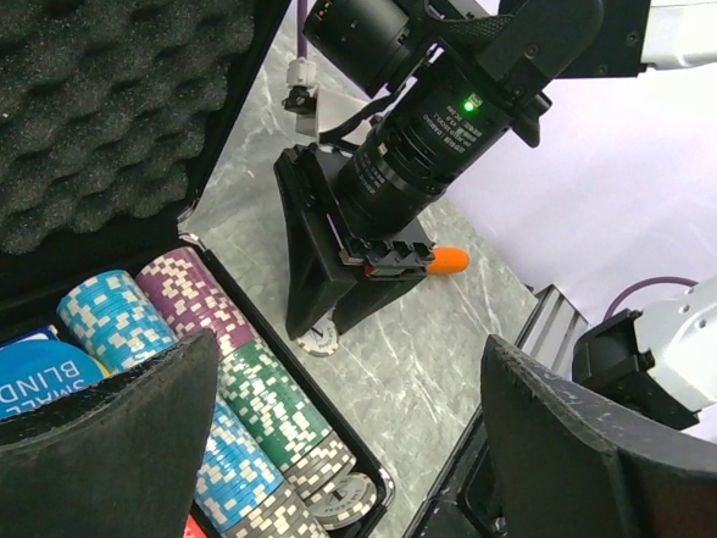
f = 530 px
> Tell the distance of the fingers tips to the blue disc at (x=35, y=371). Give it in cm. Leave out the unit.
15.8
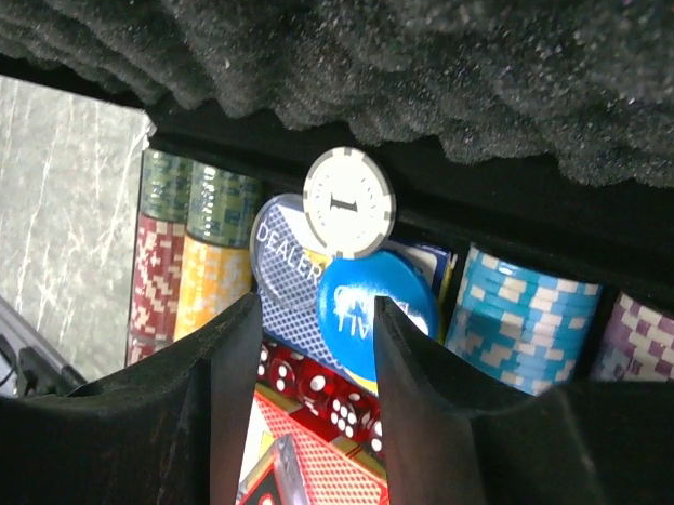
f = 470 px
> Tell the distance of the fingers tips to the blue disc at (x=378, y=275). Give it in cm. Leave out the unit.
3.0
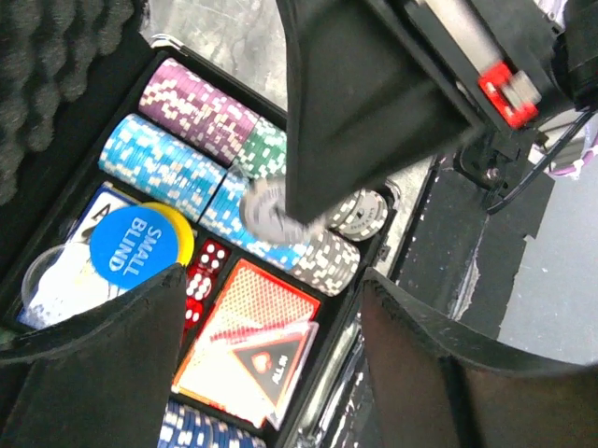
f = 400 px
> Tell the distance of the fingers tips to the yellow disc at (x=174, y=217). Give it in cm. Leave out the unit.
12.3
